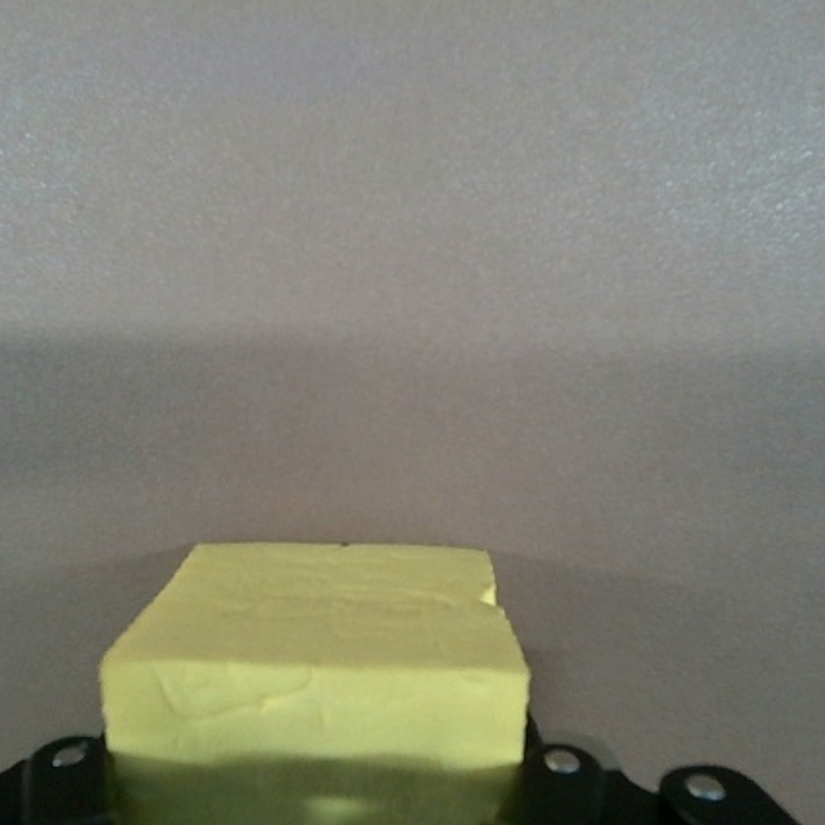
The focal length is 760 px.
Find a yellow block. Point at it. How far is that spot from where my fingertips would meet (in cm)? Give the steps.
Where the fingertips would meet: at (335, 711), depth ≈ 16.4 cm
Yellow block: at (313, 700), depth ≈ 10.8 cm
Ahead = object depth - fingertip depth = 10.8 - 16.4 = -5.6 cm
Right of the fingertips ≈ 0.0 cm
Down from the fingertips ≈ -2.3 cm
Straight-line distance = √(ahead² + right² + down²) = √((-5.6)² + 0.0² + (-2.3)²) = 6.1 cm
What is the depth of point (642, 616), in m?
0.16
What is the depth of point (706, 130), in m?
0.14
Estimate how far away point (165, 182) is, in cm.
15.0
